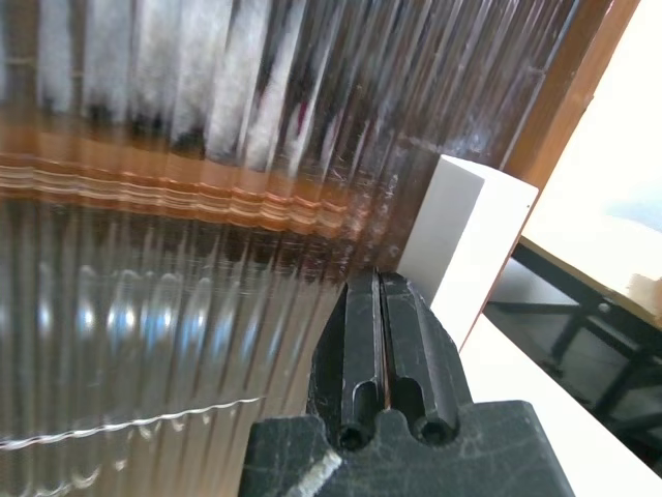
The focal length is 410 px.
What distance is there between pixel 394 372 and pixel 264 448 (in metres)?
0.03

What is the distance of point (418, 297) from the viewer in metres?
0.09

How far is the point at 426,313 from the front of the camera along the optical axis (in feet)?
0.29

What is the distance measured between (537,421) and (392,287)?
41 millimetres

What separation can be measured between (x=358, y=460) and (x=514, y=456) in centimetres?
2.3

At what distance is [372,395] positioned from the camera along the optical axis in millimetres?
72

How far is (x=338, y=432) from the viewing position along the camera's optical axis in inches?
2.58

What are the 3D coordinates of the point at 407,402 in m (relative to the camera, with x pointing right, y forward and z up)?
(0.014, 0.072, -0.027)

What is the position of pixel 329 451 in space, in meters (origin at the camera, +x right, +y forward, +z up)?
(0.000, 0.061, -0.030)

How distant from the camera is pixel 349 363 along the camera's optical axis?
7.4cm

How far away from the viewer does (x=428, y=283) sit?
0.11 metres

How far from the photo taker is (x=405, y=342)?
0.08 m

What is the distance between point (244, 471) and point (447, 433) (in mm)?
32

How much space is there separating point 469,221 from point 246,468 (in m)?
0.07

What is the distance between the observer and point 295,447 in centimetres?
6.2

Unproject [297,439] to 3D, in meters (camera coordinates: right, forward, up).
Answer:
(-0.004, 0.063, -0.029)

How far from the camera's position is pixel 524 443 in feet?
0.20

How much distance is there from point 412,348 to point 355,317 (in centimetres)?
1.4
